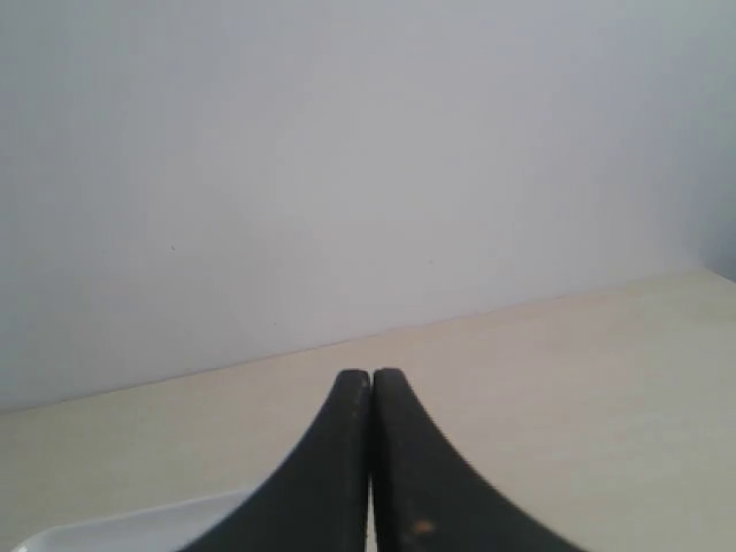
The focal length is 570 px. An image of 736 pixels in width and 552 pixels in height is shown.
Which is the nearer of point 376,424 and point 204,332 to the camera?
point 376,424

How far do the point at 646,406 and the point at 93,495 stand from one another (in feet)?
1.62

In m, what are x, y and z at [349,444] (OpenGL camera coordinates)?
(-0.003, -0.029, -0.086)

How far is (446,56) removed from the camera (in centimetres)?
59.8

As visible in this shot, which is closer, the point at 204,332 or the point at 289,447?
the point at 289,447

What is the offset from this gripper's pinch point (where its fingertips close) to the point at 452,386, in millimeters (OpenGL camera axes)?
(84, -98, -445)

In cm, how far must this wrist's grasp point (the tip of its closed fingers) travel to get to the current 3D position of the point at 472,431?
40.2

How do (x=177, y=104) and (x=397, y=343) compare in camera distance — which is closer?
(x=177, y=104)

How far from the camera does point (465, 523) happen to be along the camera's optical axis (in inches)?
2.58

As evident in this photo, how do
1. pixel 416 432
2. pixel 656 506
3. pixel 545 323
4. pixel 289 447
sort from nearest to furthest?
pixel 416 432 < pixel 656 506 < pixel 289 447 < pixel 545 323

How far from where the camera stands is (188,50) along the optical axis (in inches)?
23.04

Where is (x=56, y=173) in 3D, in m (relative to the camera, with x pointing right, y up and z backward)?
(-0.339, 0.090, -0.628)

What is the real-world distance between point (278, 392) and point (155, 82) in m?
0.36

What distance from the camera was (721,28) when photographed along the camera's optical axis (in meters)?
0.60

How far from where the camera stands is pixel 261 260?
0.67 metres

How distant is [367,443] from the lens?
9.2cm

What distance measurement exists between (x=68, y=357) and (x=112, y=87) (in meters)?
0.34

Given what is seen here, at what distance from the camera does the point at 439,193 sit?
0.65m

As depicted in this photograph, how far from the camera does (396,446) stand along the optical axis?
86mm

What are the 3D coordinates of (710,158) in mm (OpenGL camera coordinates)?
(392, 110, -653)

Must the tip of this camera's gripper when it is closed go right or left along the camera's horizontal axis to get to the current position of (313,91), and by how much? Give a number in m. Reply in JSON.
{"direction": "left", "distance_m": 0.058}

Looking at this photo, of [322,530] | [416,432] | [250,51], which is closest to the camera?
[322,530]

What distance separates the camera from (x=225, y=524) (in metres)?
0.07

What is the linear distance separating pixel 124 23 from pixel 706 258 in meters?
0.71

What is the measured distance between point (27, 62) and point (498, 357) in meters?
0.57

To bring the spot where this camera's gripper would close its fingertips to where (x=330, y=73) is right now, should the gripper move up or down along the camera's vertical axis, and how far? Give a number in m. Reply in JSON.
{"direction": "up", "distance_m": 0.226}

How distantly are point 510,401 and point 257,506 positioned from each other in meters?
0.49
